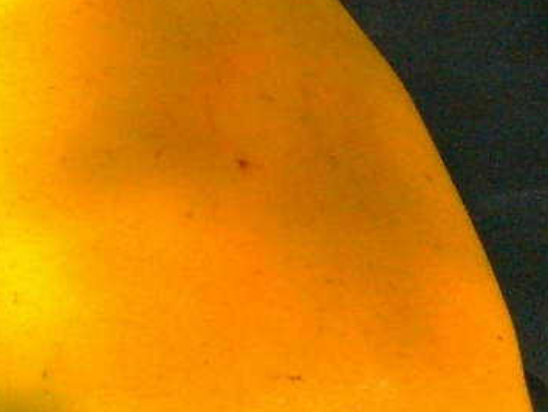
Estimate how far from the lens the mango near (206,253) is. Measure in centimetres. It's roughly 6.2 cm from the lens.
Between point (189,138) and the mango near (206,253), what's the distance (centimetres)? They're about 1.2 cm apart.
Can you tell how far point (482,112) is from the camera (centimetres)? Roughly 40.7 cm from the viewpoint.
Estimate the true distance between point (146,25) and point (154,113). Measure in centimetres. Estimated: 1.0 cm.
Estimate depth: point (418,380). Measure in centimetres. It's roughly 6.6 cm from the lens.
